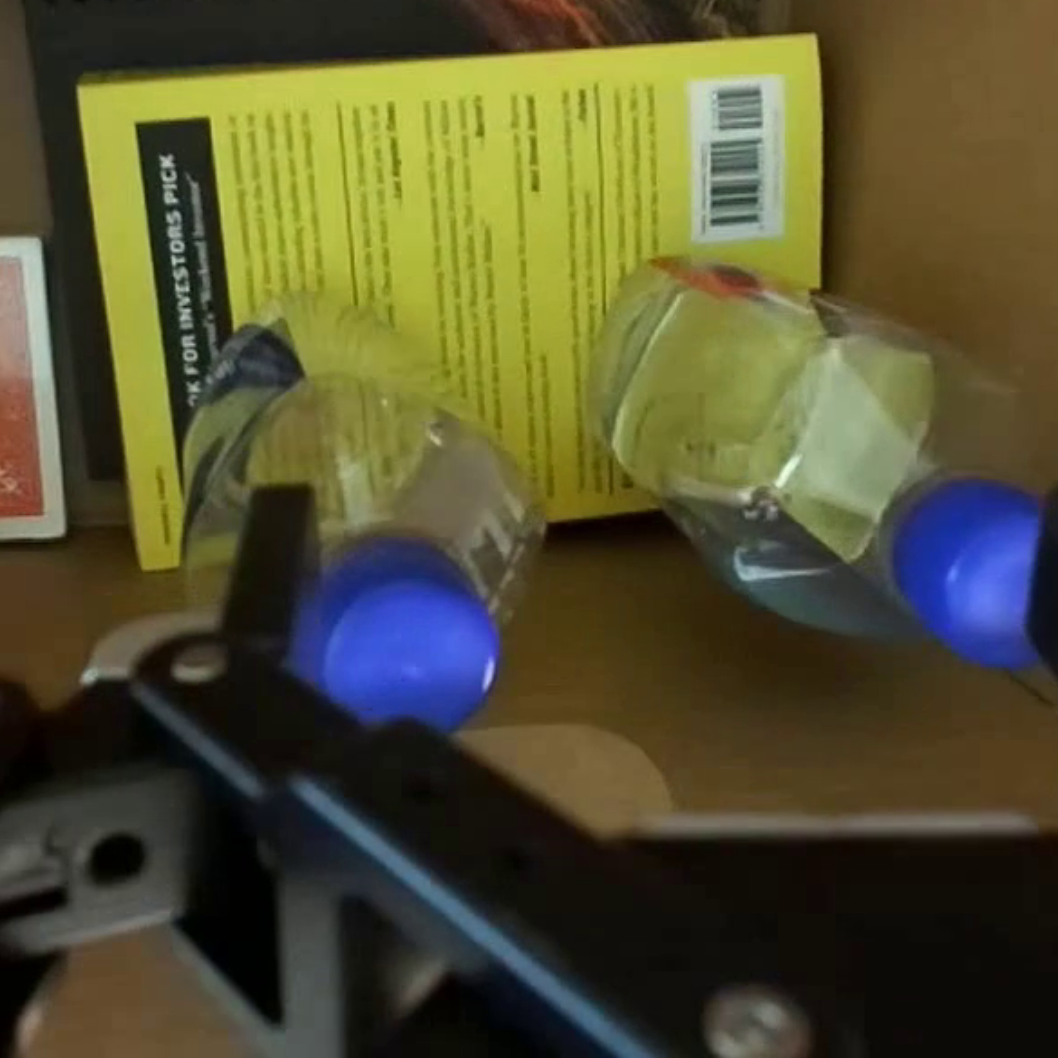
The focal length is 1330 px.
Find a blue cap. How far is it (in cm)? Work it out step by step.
Position in the image: (964, 548)
Endpoints: (963, 656), (968, 477)
Apparent size = √((968 - 963)² + (656 - 477)²) = 179 px
Real size ≈ 3.2 cm
Distance from the camera = focal length · real size / apparent size = 1330 · 3.2 / 179 = 23.8 cm
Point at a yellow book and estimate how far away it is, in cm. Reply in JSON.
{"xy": [451, 192], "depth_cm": 37.2}
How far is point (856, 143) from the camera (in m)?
0.38
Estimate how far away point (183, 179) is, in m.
0.36
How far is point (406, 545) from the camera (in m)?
0.22
